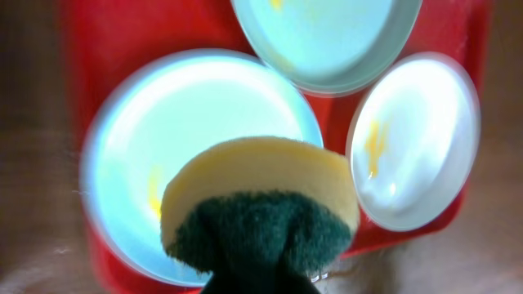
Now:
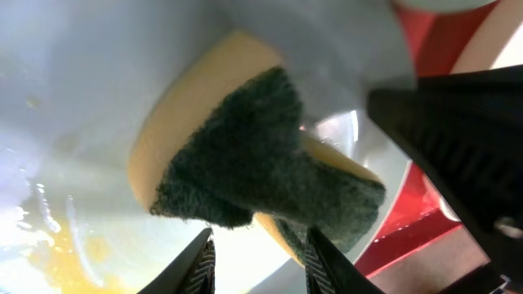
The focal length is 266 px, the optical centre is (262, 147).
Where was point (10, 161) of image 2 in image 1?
[156, 128]
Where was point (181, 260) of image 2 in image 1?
on the gripper
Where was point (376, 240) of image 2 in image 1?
hidden
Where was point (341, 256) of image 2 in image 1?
on the gripper
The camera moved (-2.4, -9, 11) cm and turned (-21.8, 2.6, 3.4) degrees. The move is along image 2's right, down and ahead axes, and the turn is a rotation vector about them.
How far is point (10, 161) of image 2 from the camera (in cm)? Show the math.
Match in image 1: (156, 128)
Lens distortion: small
Corrected for the turn = (156, 128) rotated by (21.8, -2.6, -3.4) degrees = (125, 24)
Disparity in y = 24 - 161 = -137 px
Pixels from centre = 24 - 147 = -123 px
Depth = (focal length * move down - pixels from centre * move ahead) / disparity = (266 * (-9) - (-123) * 11) / (-137) = (-2394 - (-1353)) / (-137) = -1041 / (-137) = 7.6 cm
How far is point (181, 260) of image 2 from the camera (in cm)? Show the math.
Match in image 1: it moves with the camera, so can't triangulate
Depth: about 6.9 cm
